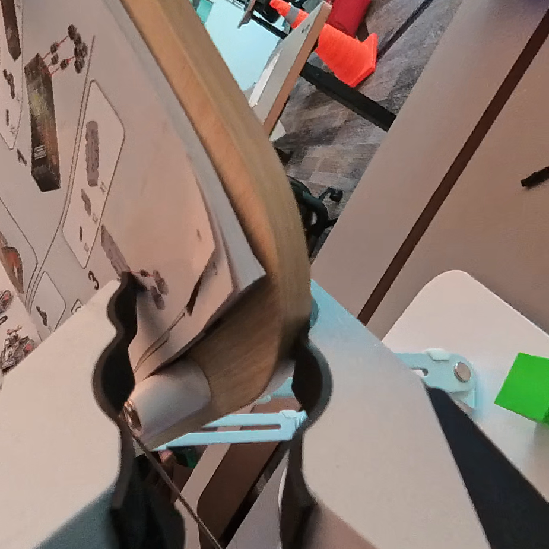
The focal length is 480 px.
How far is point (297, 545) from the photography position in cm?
7.3

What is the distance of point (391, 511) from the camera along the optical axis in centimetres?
6.8

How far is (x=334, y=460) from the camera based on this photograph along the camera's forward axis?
7.5 cm

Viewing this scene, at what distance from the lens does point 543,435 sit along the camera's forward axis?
22.1 centimetres

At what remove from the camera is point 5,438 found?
2.84 inches

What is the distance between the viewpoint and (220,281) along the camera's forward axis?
102mm

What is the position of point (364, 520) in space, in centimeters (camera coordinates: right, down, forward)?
(1.2, 3.5, 6.5)

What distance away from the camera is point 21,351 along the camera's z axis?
23.1 centimetres

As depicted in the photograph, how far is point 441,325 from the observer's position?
31.0cm

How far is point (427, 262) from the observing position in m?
0.371
